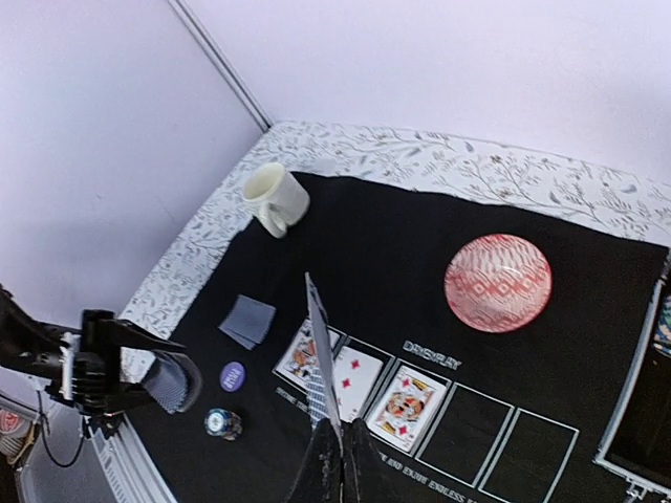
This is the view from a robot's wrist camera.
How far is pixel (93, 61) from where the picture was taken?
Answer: Close to 57.5 centimeters.
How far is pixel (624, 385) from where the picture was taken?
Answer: Close to 26.9 centimeters.
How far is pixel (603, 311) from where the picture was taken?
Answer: Close to 32.2 centimeters.
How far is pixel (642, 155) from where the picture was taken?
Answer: Close to 35.3 centimeters.
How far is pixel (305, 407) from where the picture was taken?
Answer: Close to 42.3 centimeters.
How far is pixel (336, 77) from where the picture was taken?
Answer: Close to 63.8 centimeters.
